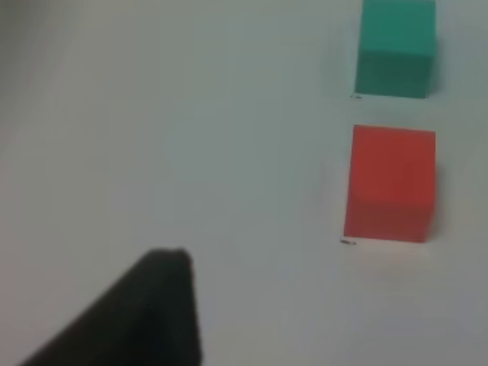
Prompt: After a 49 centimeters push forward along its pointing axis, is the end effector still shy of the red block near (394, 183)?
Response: No

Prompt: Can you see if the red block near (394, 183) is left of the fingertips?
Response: No

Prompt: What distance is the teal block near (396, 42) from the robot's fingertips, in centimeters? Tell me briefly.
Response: The teal block near (396, 42) lies roughly 30.0 centimeters from the fingertips.

